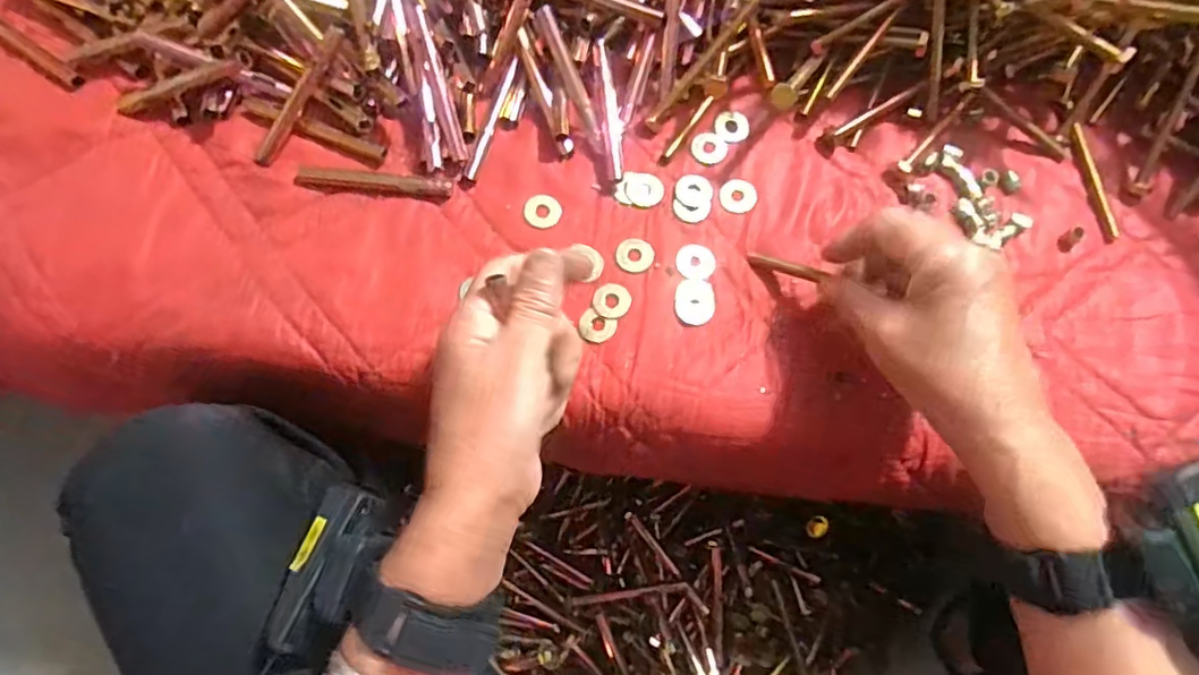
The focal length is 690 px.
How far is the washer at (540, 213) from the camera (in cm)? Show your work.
Edges: (522, 211), (563, 211)
Real size: about 2.4 cm
Size in the image = 563 - 522 = 41 px
Depth = focal length * real size / size in the image = 690 * 2.4 / 41 = 40.4 cm
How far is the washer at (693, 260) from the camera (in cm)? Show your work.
Edges: (675, 262), (716, 262)
Real size: about 2.4 cm
Size in the image = 716 - 675 = 41 px
Depth = focal length * real size / size in the image = 690 * 2.4 / 41 = 40.4 cm
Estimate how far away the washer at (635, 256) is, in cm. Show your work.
Edges: (614, 256), (655, 256)
Real size: about 2.4 cm
Size in the image = 655 - 614 = 41 px
Depth = focal length * real size / size in the image = 690 * 2.4 / 41 = 40.4 cm
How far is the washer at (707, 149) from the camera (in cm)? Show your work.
Edges: (690, 149), (728, 149)
Real size: about 2.4 cm
Size in the image = 728 - 690 = 38 px
Depth = focal length * real size / size in the image = 690 * 2.4 / 38 = 43.6 cm
